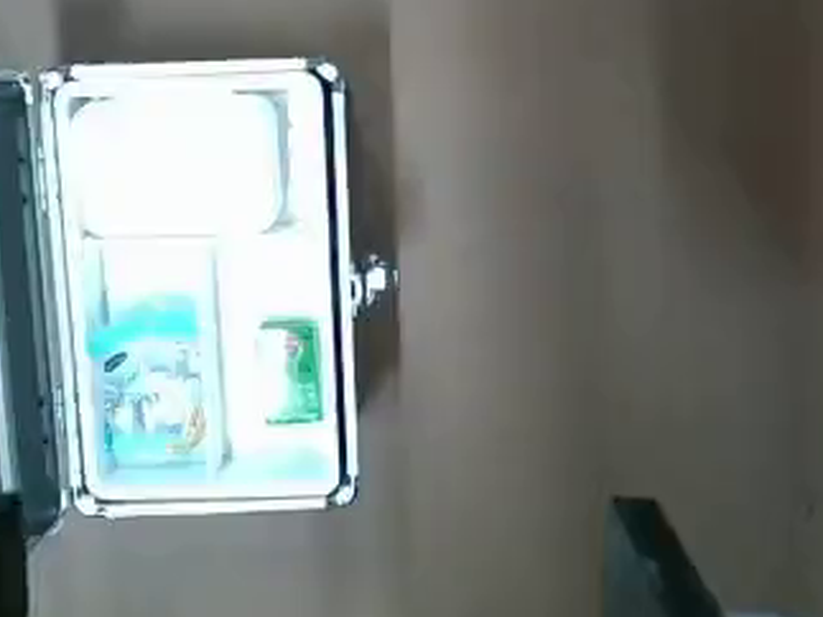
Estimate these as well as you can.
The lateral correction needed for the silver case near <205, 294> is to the left.
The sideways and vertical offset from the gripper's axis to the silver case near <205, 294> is 9.4 cm to the left and 5.9 cm down.
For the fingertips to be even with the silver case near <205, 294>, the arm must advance 40.1 cm.
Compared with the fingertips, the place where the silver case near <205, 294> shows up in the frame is higher.
